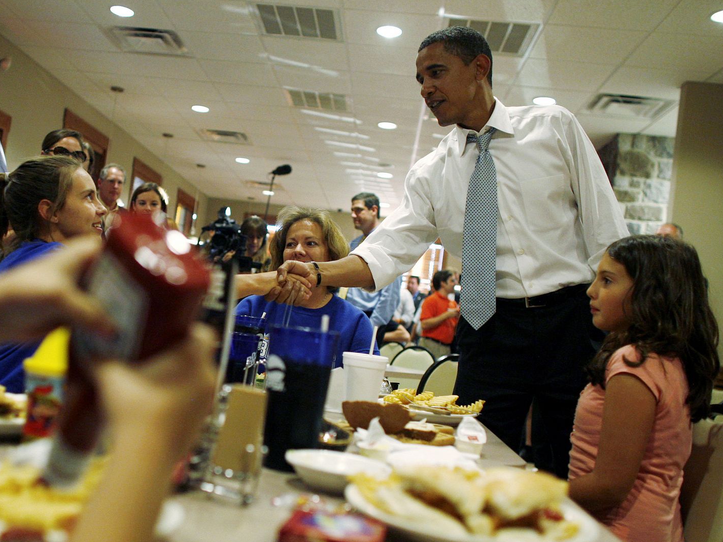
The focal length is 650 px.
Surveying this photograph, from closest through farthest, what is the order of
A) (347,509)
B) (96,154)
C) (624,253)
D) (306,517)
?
(306,517) < (347,509) < (624,253) < (96,154)

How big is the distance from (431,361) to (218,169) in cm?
724

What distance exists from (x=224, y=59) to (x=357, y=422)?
4.94m

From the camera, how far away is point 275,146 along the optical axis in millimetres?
8313

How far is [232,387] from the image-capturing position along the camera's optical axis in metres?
0.66

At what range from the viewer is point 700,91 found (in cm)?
504

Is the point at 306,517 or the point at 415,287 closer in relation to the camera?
the point at 306,517

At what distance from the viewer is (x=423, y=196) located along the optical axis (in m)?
2.01

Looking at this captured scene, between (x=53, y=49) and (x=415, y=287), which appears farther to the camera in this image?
(x=415, y=287)

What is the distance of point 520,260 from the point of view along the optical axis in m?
1.79

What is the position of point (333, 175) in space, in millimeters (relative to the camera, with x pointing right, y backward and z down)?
(-427, -9790, -1429)

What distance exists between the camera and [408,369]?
3143 mm

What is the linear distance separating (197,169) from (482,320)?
9382 millimetres

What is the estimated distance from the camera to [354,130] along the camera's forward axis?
7170 millimetres

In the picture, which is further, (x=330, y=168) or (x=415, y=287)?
(x=415, y=287)

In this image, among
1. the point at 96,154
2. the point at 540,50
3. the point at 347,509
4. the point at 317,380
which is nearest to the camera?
the point at 347,509

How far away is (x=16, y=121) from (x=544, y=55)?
14.7ft

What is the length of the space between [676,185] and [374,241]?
401 centimetres

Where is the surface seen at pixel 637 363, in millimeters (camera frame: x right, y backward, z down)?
(515, -1235, 173)

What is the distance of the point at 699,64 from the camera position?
470 centimetres

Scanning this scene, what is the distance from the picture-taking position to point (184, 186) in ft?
37.4

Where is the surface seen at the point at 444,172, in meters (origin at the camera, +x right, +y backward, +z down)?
(0.25, -1.96, -0.29)

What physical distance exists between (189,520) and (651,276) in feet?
3.91
